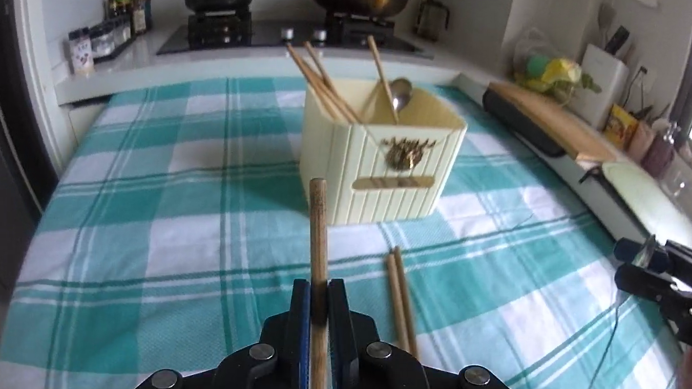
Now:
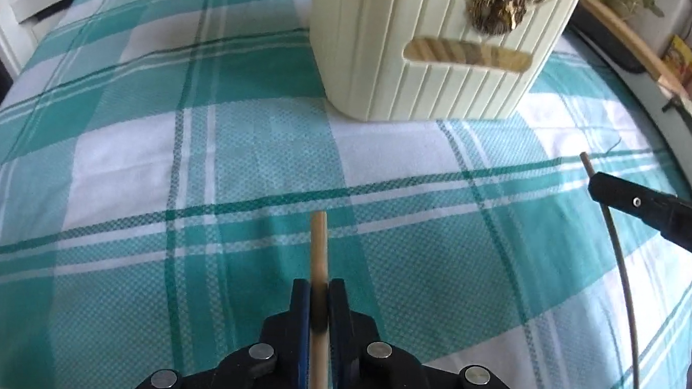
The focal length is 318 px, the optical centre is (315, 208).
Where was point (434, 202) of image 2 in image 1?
[369, 269]
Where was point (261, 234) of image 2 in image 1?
[275, 284]
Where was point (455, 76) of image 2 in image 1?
[384, 195]
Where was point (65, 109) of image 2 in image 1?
[132, 199]
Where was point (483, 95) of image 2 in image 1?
[405, 204]
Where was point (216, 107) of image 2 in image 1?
[245, 214]
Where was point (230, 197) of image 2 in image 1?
[256, 266]
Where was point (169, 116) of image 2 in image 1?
[215, 217]
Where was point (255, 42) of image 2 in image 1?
[264, 171]
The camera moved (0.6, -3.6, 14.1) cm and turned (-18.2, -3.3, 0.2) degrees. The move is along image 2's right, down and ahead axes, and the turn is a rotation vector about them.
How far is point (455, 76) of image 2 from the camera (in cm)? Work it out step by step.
In image 1: (384, 195)
Lens distortion: too large to triangulate
Depth ≈ 16.8 cm
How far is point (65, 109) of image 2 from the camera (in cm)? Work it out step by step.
In image 1: (132, 199)
Lens distortion: too large to triangulate
Depth ≈ 20.1 cm
